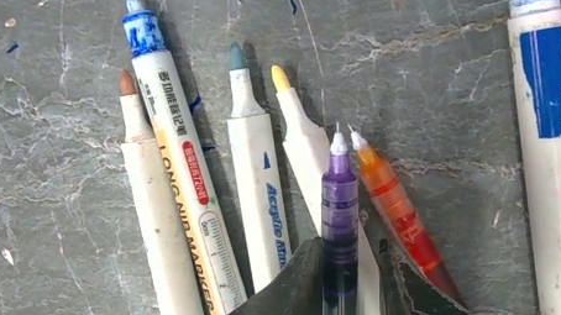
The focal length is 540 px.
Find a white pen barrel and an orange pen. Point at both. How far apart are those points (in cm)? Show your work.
White pen barrel: at (172, 268), depth ≈ 16.1 cm
Orange pen: at (379, 178), depth ≈ 15.3 cm
Gap in the image plane ≈ 6.8 cm
Depth gap = 16.1 − 15.3 = 0.8 cm
Straight-line distance = √(gap in the image plane² + depth gap²) = √(6.8² + 0.8²) = 6.8 cm
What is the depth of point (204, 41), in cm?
15.5
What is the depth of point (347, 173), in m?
0.131
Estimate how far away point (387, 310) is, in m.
0.112
